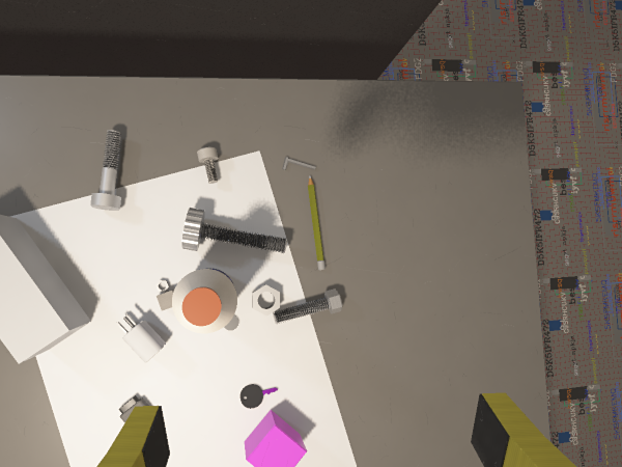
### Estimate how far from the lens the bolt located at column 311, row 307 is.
About 0.478 m from the camera.

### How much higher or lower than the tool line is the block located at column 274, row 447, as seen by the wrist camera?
0.252 m down relative to the gripper axis.

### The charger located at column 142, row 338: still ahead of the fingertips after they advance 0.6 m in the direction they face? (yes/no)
No.

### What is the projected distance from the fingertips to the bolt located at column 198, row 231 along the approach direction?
Approximately 0.303 m.

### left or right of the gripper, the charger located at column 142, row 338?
I'd say left.

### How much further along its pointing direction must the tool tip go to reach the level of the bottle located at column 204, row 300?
Close to 0.169 m.

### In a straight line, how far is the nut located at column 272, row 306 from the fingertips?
roughly 0.335 m

